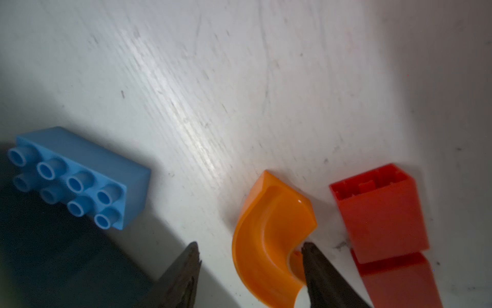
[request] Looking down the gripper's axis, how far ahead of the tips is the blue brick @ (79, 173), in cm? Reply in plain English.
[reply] Counting only the direction the gripper points, the blue brick @ (79, 173) is ahead of the jaw tips by 1.4 centimetres.
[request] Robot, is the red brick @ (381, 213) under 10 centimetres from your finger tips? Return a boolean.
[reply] true
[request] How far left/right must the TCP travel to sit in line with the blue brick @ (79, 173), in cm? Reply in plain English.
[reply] Seen from the wrist camera, the blue brick @ (79, 173) is offset from the fingertips by 8.6 centimetres to the left.
